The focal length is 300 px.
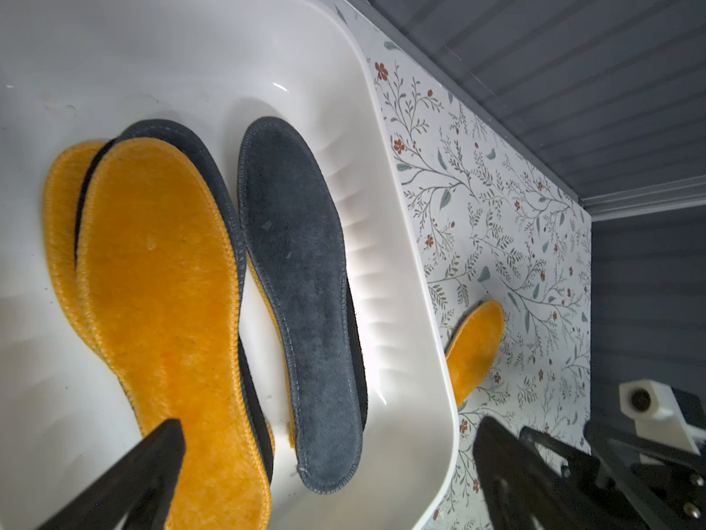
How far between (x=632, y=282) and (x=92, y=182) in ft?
2.774

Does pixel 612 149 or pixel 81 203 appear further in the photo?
pixel 612 149

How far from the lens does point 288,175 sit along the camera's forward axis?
0.719ft

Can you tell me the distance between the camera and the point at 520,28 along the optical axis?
0.361 metres

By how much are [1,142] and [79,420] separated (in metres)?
0.149

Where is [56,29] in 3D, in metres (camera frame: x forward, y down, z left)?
(0.143, -0.117, 0.157)

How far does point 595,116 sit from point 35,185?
2.114ft

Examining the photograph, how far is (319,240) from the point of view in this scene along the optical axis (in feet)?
0.751

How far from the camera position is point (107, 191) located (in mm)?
146

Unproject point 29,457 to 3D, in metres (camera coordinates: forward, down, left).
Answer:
(0.129, 0.086, 0.155)

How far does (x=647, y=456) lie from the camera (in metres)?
0.233

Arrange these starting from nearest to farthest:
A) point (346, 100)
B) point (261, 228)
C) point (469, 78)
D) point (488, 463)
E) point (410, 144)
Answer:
point (488, 463), point (261, 228), point (346, 100), point (410, 144), point (469, 78)

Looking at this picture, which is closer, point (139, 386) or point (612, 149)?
point (139, 386)

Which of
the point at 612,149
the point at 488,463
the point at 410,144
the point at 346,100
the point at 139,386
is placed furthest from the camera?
the point at 612,149

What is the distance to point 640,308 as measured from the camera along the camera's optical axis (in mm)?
619

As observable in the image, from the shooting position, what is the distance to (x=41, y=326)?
0.149 metres

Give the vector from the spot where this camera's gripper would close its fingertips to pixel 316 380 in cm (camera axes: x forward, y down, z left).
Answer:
(11.7, 2.7, 1.8)

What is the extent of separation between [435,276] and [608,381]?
0.518 metres

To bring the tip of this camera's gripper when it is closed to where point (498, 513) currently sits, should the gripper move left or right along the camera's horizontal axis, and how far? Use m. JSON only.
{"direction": "right", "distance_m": 0.049}

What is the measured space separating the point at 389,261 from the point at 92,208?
7.74 inches

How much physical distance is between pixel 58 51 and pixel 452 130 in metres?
0.384

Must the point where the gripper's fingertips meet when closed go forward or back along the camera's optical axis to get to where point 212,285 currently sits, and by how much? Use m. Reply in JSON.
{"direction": "forward", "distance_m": 0.077}

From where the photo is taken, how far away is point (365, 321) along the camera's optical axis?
27.8 centimetres

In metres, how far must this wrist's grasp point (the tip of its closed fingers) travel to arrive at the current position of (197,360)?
0.106

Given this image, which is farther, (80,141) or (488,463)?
(80,141)

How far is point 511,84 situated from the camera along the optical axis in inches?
17.22

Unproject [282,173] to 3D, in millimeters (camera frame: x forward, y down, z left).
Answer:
(216, -64, 53)
